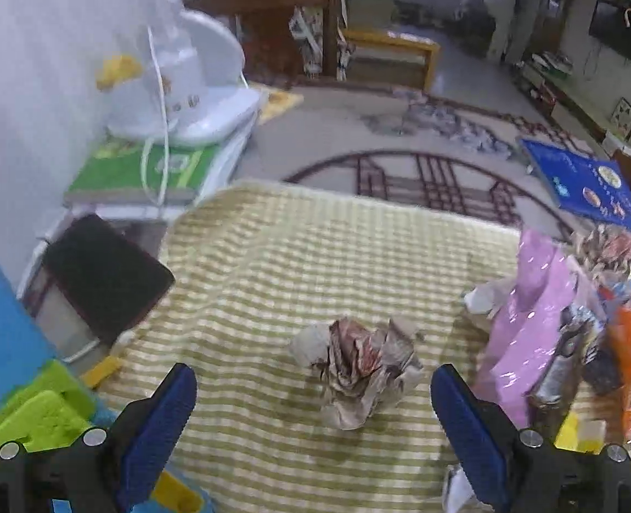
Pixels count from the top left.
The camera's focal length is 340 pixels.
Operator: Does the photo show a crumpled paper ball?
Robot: Yes.
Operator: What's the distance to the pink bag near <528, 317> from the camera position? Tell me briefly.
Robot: Looks like 16.1 centimetres.
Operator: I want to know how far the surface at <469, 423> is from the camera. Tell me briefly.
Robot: 7.6 centimetres or so.
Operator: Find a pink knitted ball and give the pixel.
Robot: I don't see the pink knitted ball anywhere in the frame.
